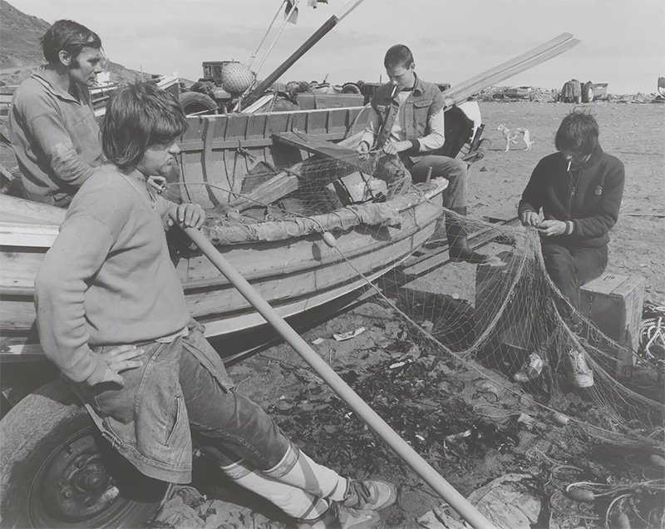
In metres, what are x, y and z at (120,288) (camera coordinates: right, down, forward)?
(-0.77, 0.09, 2.18)

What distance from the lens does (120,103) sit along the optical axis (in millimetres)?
2143

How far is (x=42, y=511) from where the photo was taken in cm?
268

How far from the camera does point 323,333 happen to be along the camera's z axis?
17.2 feet

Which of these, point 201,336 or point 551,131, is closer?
point 201,336

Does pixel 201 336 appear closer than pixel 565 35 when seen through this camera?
Yes

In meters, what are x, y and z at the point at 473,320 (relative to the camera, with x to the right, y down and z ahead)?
(1.20, 0.48, 5.09)

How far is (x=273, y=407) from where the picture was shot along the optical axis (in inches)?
162

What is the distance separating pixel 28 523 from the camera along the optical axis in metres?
2.59

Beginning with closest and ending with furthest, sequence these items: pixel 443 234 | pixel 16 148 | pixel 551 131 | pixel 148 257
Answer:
pixel 148 257
pixel 16 148
pixel 443 234
pixel 551 131

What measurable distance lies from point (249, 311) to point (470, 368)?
5.74 feet

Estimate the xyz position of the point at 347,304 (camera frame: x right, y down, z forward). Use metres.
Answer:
(0.15, 0.38, 5.64)

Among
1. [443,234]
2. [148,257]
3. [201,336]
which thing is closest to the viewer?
[148,257]

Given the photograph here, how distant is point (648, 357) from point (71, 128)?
436cm

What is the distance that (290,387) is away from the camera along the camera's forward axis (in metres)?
4.38

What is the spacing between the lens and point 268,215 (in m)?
4.98

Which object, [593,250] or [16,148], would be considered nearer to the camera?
[16,148]

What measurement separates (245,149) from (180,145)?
2.60ft

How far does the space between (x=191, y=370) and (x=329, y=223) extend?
1.98 metres

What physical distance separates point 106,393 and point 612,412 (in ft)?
10.7

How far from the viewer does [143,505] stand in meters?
2.93

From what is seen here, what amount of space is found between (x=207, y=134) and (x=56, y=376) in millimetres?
4005

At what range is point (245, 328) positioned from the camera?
13.8 feet
